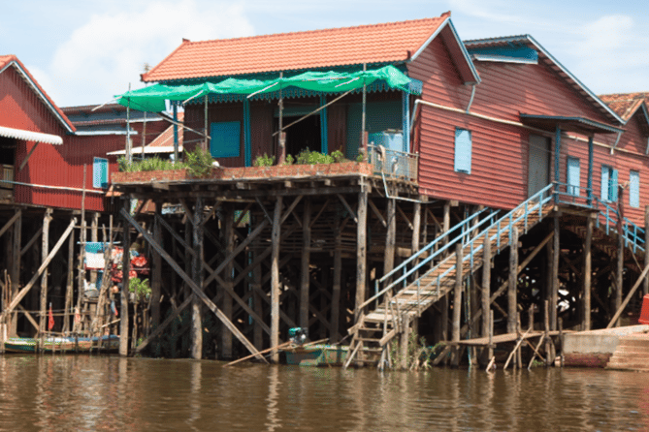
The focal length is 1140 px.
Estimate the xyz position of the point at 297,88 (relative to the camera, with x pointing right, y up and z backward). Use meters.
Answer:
(-0.74, 3.48, -31.11)

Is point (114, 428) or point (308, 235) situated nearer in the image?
point (114, 428)

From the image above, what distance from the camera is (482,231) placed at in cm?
3308

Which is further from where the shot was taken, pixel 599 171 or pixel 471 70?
pixel 599 171

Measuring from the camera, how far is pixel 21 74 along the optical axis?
37.4m

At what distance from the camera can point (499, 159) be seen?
3407cm

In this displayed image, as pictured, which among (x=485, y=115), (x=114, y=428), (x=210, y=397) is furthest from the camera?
(x=485, y=115)

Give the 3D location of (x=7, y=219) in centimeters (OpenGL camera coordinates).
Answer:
(-1164, -12, -4181)

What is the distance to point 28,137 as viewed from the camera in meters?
36.7

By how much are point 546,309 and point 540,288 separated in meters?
7.78

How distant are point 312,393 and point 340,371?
16.4 feet

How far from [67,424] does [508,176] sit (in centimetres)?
1986

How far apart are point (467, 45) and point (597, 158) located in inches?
247

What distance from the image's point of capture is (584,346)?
98.7 ft

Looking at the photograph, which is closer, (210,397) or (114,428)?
(114,428)

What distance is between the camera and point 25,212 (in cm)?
3869

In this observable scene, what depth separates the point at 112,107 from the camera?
164 feet

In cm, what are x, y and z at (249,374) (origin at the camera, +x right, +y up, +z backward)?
(-173, -368, -2651)

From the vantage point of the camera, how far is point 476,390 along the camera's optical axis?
2351 cm

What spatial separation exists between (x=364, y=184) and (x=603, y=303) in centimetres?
1283

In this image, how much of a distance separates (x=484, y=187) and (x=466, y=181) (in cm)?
100

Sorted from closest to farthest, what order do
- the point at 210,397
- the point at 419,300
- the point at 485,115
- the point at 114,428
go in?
1. the point at 114,428
2. the point at 210,397
3. the point at 419,300
4. the point at 485,115

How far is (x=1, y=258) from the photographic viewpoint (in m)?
41.9
